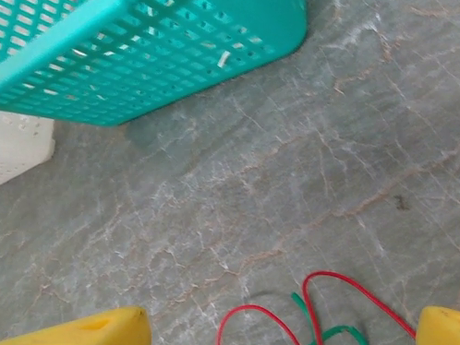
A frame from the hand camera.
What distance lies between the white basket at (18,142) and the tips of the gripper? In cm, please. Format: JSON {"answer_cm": 32.9}
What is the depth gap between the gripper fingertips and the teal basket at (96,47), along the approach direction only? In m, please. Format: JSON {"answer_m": 0.116}
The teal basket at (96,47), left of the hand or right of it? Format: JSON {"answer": "left"}
